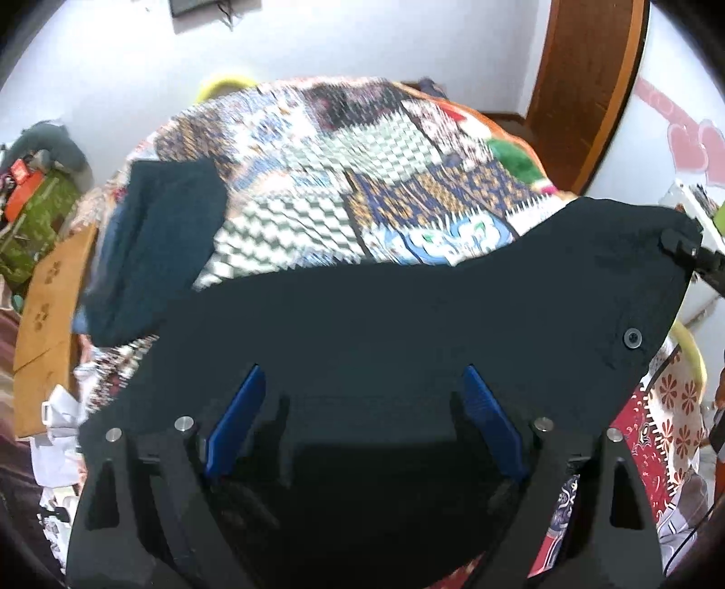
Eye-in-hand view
Give the pixel coordinates of a folded dark garment.
[159, 245]

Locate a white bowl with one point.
This photo doesn't show any white bowl.

At what distance from the camera does the bed at [317, 181] appear?
Roughly 32.2 centimeters from the viewpoint.

In three-dimensional space, how far apart are the quilt at [345, 181] and the point at [176, 170]?
Somewhere around 30.7 centimeters.

I want to know how far the point at [142, 179] is from the camera.
32.5 centimeters, roughly.

